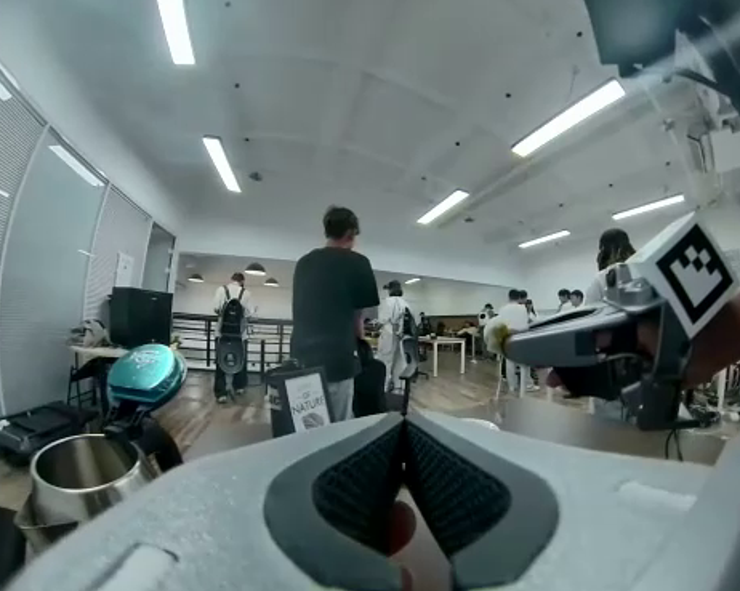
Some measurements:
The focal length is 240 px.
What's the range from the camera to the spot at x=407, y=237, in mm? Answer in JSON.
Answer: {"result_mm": 5236}
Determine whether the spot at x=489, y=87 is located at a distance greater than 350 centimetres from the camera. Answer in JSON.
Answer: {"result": false}
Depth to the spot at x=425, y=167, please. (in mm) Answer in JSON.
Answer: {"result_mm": 3728}
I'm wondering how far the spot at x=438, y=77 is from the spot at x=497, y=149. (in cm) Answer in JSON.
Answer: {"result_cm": 148}
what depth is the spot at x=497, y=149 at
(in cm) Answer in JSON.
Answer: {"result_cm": 301}
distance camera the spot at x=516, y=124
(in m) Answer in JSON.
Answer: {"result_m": 2.46}
